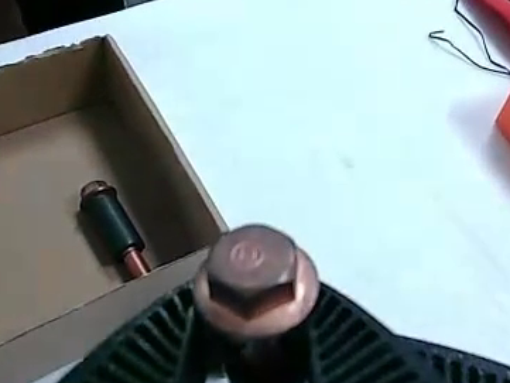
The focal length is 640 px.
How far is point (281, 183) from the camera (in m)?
0.38
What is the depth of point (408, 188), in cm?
38.9
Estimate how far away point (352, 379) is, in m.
0.10
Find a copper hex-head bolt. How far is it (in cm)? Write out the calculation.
Location: (256, 280)
Endpoints: (229, 334), (286, 235)
Span in the image = sqrt((286 - 229)^2 + (334 - 235)^2) = 114 px
Actual span: about 2.0 cm
Depth = focal length * actual span / span in the image = 640 * 2.0 / 114 = 11.2 cm
